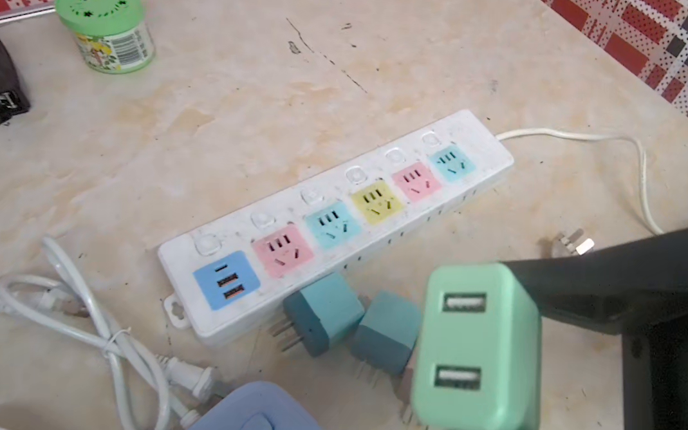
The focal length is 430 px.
### Is the long white power strip at (312, 197) nearer than 7.1 inches to the camera or not? Answer in JSON.
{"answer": false}

### Is the mint-green two-port USB charger plug at (477, 349) nearer than 6.5 inches to the camera or not? Answer in JSON.
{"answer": true}

### Is point (490, 311) nearer than 10 inches to the camera or not? Answer in JSON.
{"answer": true}

### Is point (4, 127) nearer than 36 inches to the camera or not? Answer in JSON.
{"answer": true}

### Is point (434, 310) nearer than 6 inches to the camera or not? Answer in JSON.
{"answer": true}

